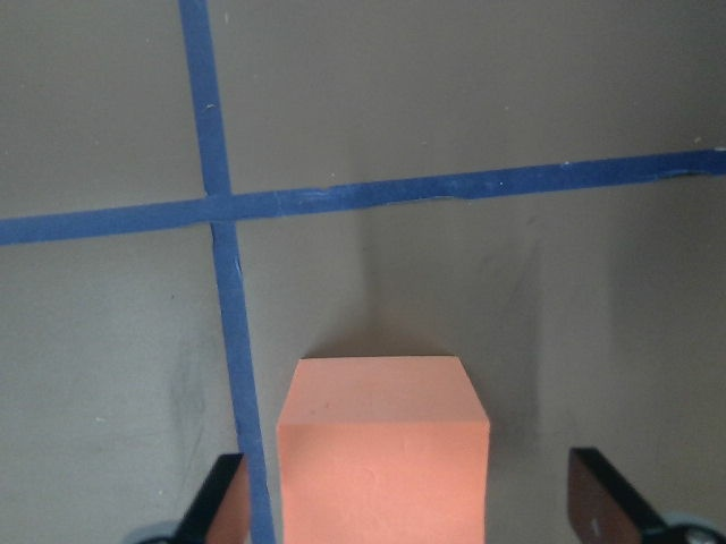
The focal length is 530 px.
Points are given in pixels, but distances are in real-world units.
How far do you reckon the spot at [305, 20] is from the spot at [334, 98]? Approx. 1.1 in
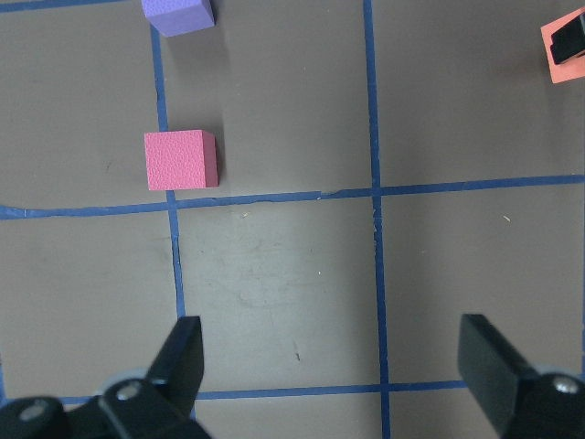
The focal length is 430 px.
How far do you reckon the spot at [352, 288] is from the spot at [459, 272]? Approx. 4.9 in
